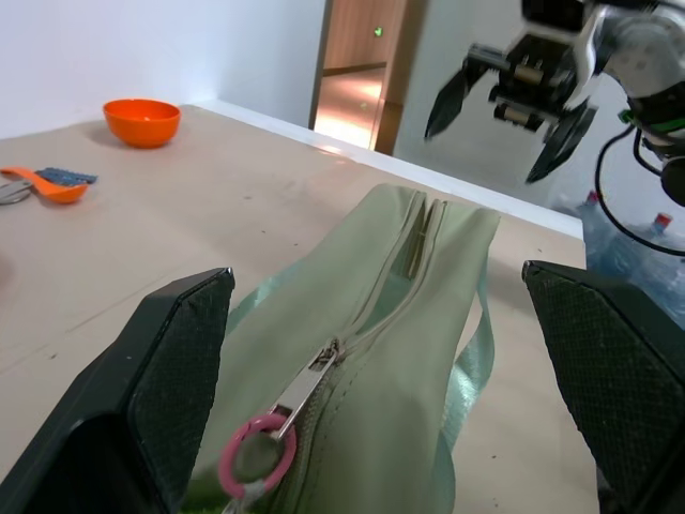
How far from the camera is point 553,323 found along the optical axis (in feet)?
0.30

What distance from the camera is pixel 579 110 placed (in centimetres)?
30.6

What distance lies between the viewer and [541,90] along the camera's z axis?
0.31 m

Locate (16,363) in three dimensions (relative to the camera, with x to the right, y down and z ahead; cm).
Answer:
(-22.2, 7.3, 27.9)

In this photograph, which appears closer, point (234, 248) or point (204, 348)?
point (204, 348)

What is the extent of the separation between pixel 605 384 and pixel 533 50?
292 millimetres

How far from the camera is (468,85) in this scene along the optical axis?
0.34m

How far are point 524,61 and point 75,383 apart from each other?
33.5 cm

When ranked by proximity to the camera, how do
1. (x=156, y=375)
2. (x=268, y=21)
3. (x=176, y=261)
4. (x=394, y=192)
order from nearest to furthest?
(x=156, y=375) → (x=394, y=192) → (x=176, y=261) → (x=268, y=21)

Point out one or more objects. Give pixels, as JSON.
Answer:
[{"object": "pink ring", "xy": [256, 467]}, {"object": "green plush keychain", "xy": [213, 503]}]

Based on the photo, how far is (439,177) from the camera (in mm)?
775

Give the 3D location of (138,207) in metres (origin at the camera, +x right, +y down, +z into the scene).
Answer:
(-0.237, -0.055, 0.479)

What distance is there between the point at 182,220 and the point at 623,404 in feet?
1.53

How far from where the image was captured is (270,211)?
0.53 meters

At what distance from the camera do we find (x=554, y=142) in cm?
31.3

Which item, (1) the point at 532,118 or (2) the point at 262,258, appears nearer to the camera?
(1) the point at 532,118

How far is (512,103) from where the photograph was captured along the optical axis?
325 millimetres

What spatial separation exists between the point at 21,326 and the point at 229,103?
69.2cm
